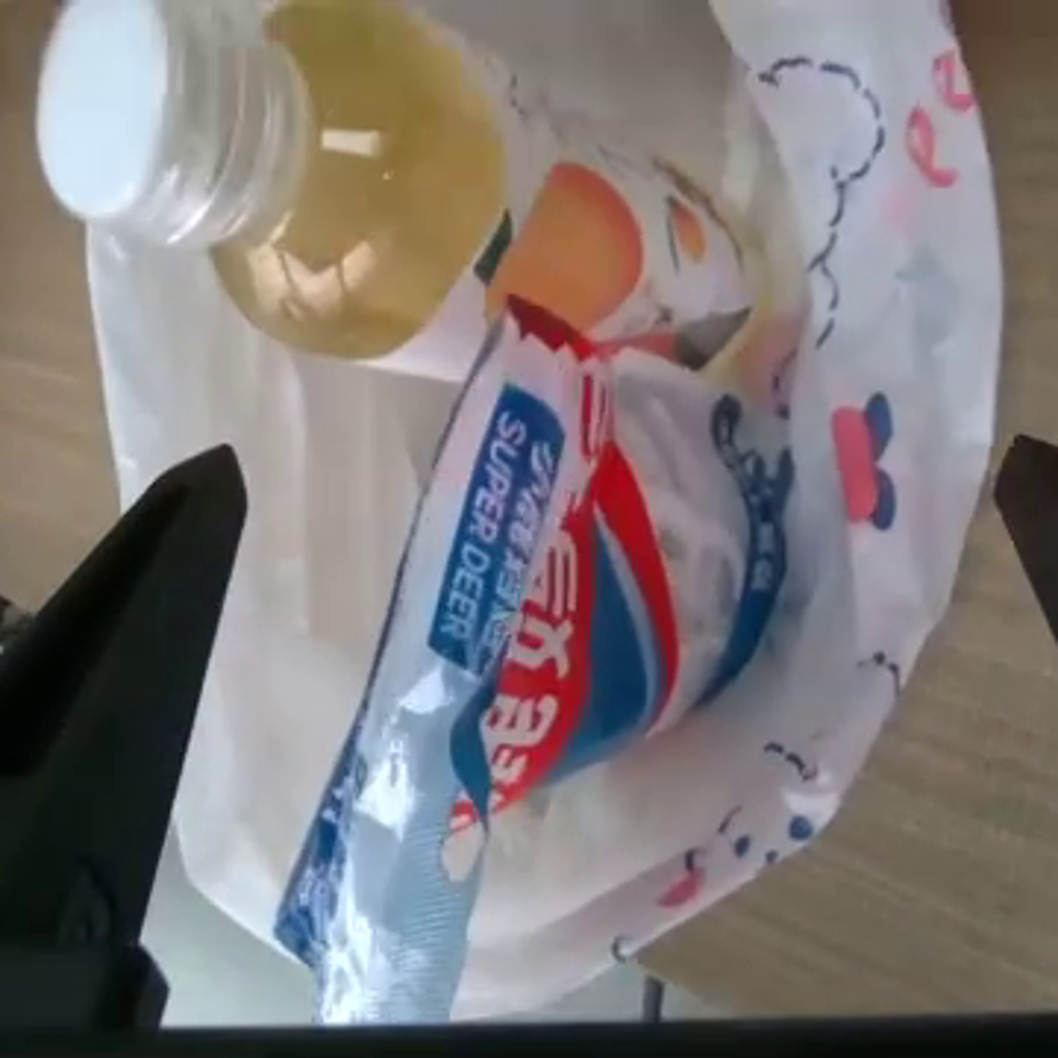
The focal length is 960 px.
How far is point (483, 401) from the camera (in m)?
0.139
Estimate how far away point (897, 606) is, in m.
0.208
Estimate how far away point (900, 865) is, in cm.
25.3
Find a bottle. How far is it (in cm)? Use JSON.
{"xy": [312, 142], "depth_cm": 15.1}
